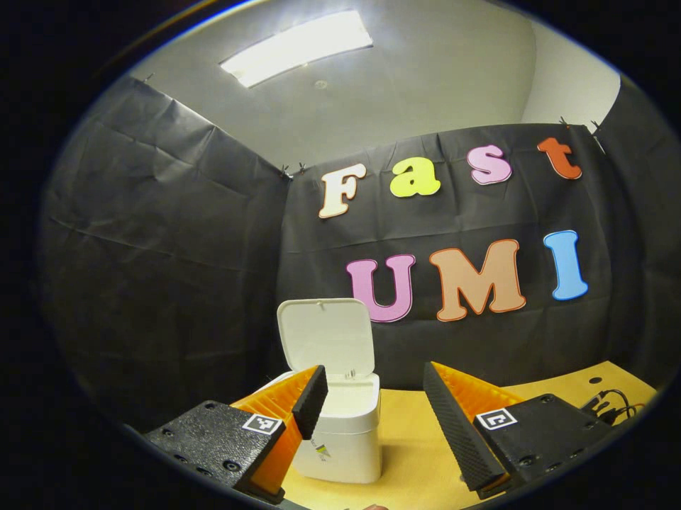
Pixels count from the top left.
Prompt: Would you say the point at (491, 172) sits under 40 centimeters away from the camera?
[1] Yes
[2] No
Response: [2] No

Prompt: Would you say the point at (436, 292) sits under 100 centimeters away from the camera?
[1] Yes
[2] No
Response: [1] Yes

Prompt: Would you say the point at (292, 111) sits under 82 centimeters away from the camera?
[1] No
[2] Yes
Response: [1] No

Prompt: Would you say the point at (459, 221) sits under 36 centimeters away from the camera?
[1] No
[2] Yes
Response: [1] No

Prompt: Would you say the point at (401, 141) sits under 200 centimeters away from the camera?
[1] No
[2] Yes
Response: [2] Yes

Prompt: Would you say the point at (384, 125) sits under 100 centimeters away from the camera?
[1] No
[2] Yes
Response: [1] No

